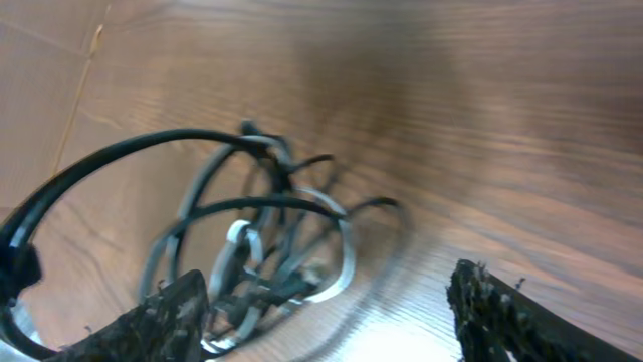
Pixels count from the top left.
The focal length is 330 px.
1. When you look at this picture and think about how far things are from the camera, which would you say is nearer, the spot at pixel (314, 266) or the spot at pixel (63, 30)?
I'd say the spot at pixel (314, 266).
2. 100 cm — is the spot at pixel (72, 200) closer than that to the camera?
Yes
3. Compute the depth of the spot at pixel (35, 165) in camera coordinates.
The camera is 74.9 cm from the spot at pixel (35, 165).
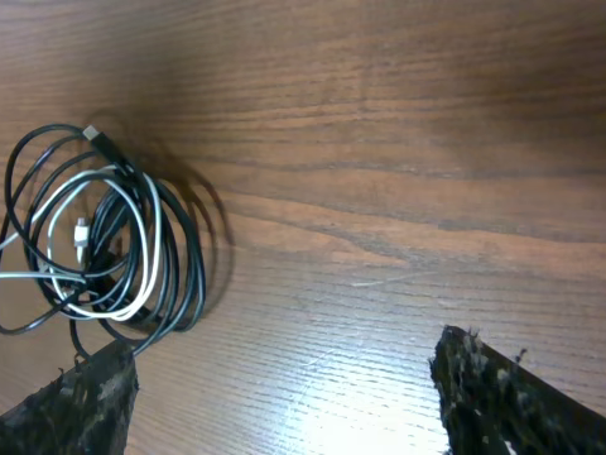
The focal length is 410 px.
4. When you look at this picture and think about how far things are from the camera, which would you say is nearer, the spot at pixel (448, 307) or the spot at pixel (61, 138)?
I'd say the spot at pixel (448, 307).
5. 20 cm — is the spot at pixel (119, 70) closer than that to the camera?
No
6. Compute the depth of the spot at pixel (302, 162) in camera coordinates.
The camera is 25.0 cm from the spot at pixel (302, 162).
